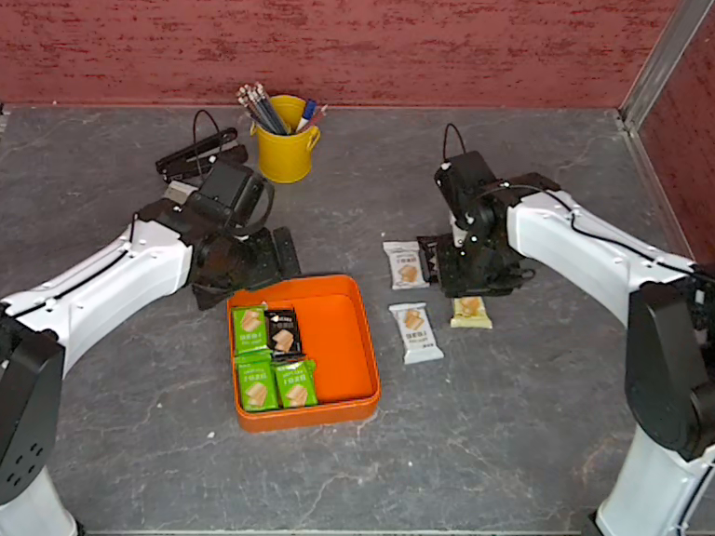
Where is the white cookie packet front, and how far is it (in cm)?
(412, 328), 94.8 cm
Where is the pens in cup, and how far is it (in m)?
(256, 102), 1.019 m
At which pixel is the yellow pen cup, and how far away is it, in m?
(285, 154), 1.093 m
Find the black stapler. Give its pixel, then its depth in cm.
(217, 152), 114.0 cm
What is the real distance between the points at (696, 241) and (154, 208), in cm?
91.7
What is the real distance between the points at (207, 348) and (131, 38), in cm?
53.9
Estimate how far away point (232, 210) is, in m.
0.709
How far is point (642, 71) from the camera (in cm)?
120.0
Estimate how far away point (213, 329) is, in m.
0.964
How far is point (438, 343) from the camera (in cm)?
93.7
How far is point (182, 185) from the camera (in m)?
1.096
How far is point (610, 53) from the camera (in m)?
1.179
